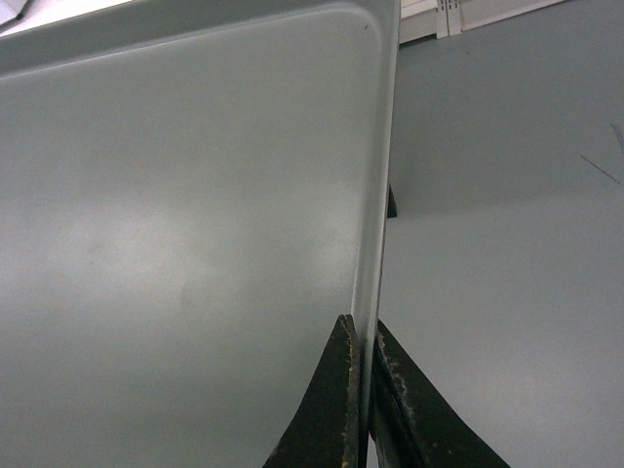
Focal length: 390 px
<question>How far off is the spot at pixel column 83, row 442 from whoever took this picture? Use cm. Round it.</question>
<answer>Roughly 12 centimetres.</answer>
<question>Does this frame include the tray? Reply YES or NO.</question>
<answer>YES.</answer>
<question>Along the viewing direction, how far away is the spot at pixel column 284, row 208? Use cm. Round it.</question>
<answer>Roughly 13 centimetres.</answer>
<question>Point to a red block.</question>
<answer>Not visible.</answer>
